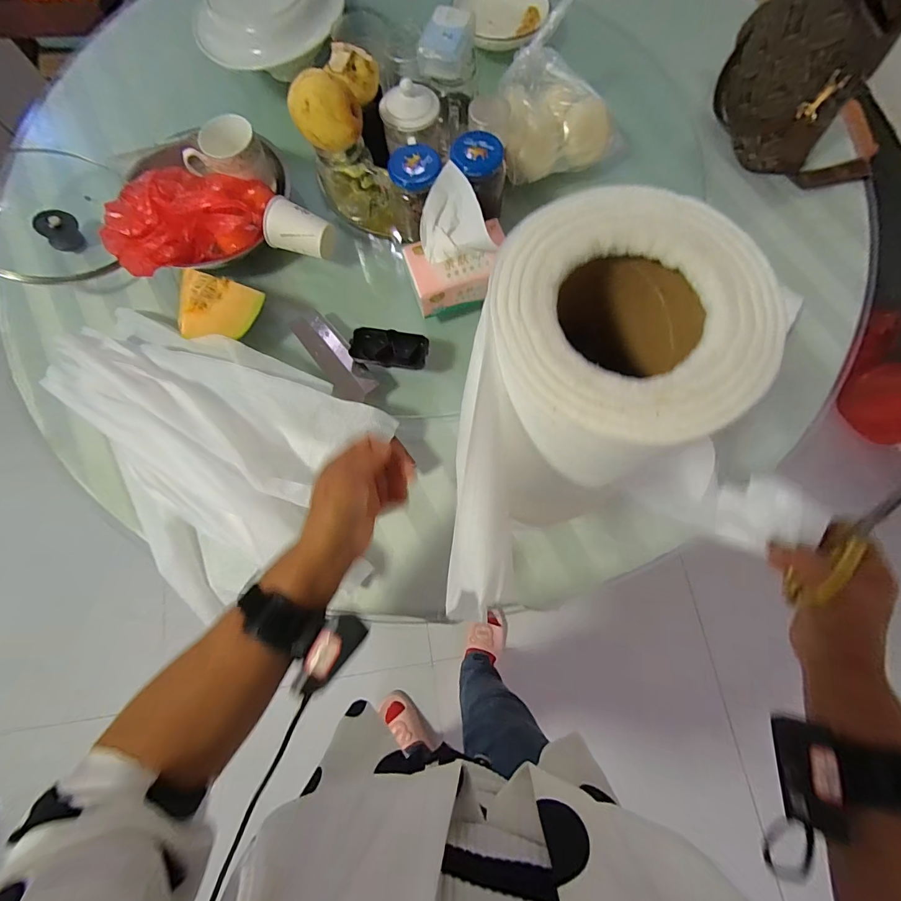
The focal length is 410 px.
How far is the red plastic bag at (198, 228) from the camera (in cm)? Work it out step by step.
Endpoints: (100, 231), (275, 195)
Physical size ≈ 26.8 cm
Size in pixels = √((275 - 100)² + (231 - 195)²) = 179 px
Depth = focal length × physical size / size in pixels = 410 × 26.8 / 179 = 61.4 cm
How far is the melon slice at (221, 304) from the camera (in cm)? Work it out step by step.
Endpoints: (179, 301), (265, 301)
Physical size ≈ 12.3 cm
Size in pixels = 265 - 179 = 86 px
Depth = focal length × physical size / size in pixels = 410 × 12.3 / 86 = 58.6 cm
